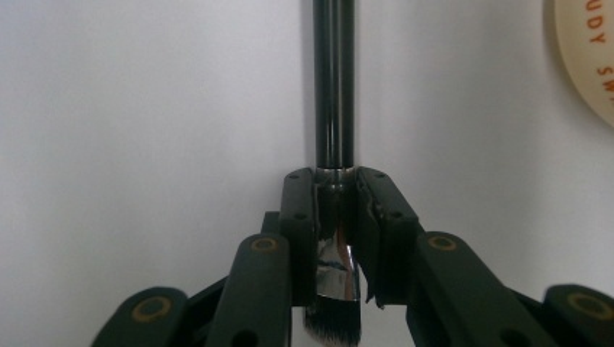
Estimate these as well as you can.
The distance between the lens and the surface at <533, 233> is five inches.
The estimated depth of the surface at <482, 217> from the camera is four inches.
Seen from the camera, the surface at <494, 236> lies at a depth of four inches.
